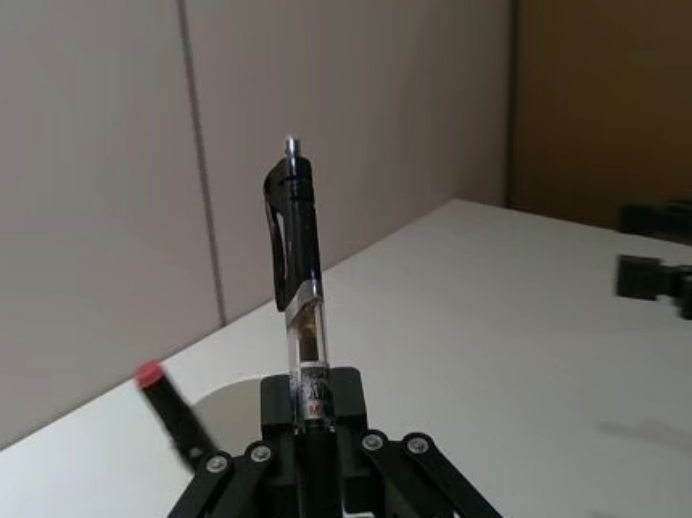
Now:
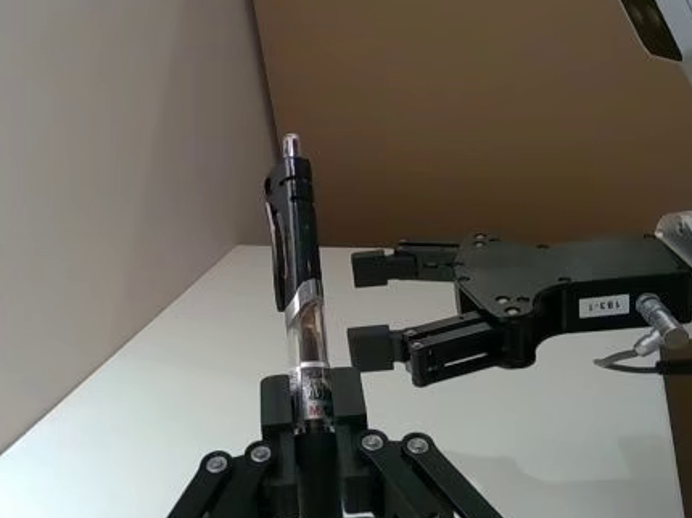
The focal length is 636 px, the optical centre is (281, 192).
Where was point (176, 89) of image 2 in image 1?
[429, 36]
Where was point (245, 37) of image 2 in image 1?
out of view
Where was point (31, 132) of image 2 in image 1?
[303, 50]
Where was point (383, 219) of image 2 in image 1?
[612, 206]
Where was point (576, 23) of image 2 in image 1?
out of view
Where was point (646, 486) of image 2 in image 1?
out of view
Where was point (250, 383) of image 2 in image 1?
[458, 320]
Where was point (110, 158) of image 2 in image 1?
[361, 89]
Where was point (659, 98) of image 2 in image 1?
out of view
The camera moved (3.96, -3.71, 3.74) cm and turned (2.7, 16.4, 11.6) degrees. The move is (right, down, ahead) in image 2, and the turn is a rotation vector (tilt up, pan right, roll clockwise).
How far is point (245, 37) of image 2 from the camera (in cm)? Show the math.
Match in image 1: out of view, so can't triangulate
Depth by eye ~ 81.9 cm
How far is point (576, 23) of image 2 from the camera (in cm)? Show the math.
Match in image 1: out of view, so can't triangulate
Depth by eye ~ 63.0 cm
